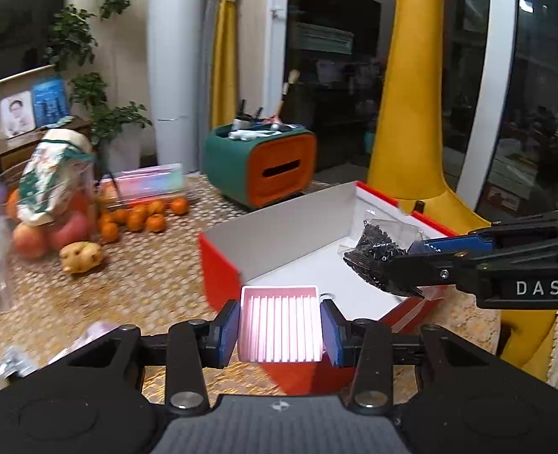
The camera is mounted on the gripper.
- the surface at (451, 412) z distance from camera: 0.048 m
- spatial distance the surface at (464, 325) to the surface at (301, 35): 1.772 m
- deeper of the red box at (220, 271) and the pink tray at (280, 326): the red box
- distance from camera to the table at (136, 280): 0.430 m
